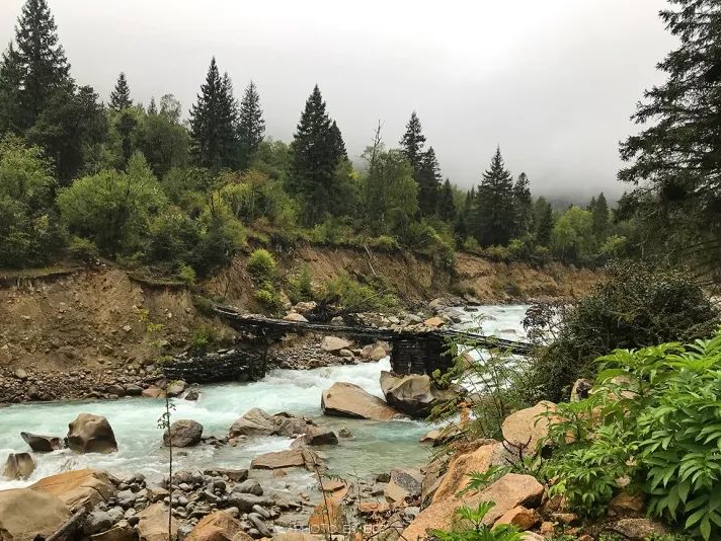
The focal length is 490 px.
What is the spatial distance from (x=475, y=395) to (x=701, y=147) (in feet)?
33.9

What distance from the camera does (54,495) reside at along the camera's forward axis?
322 inches

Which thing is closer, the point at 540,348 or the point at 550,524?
the point at 550,524

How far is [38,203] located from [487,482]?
95.7ft

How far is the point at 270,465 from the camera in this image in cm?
1156

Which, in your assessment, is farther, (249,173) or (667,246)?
(249,173)

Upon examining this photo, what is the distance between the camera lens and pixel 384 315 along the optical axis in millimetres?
37381

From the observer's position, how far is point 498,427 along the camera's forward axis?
26.8ft

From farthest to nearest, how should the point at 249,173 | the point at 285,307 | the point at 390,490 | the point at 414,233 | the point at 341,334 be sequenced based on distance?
the point at 414,233, the point at 249,173, the point at 285,307, the point at 341,334, the point at 390,490

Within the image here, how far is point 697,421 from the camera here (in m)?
3.31

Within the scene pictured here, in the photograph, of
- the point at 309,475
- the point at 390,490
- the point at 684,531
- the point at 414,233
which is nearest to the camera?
the point at 684,531

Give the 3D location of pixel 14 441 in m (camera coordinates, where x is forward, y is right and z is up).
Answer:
(12.99, -9.31, -4.60)

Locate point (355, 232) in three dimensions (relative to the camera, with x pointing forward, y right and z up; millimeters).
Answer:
(52914, -508, 4084)

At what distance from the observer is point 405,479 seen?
31.5 ft

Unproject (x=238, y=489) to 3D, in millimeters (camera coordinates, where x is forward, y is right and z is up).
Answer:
(9932, -2481, -4453)

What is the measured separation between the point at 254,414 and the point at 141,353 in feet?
30.5

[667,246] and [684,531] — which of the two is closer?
[684,531]

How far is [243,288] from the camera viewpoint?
31543mm

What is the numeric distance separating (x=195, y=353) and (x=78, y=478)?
552 inches

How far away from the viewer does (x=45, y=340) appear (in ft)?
66.9

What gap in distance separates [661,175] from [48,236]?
25315mm

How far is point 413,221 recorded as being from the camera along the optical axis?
60401mm

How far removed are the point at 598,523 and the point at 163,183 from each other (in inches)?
1613
